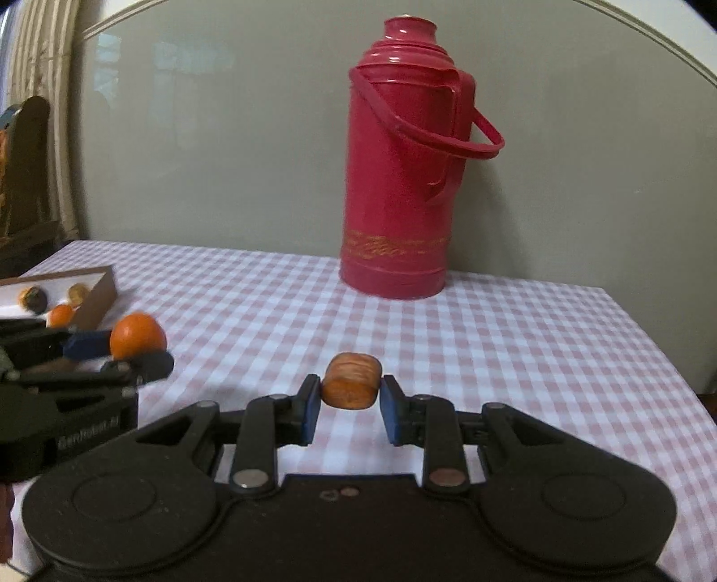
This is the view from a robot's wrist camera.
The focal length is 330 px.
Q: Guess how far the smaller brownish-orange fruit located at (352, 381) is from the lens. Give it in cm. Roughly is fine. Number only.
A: 13
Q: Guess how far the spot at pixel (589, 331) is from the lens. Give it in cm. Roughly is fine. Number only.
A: 36
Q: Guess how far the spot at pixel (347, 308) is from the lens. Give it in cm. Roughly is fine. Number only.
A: 39
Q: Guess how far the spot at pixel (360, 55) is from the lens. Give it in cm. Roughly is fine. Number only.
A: 41
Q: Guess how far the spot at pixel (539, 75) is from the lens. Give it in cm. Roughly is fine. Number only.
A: 37
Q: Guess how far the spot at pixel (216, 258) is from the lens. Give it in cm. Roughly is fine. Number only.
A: 51
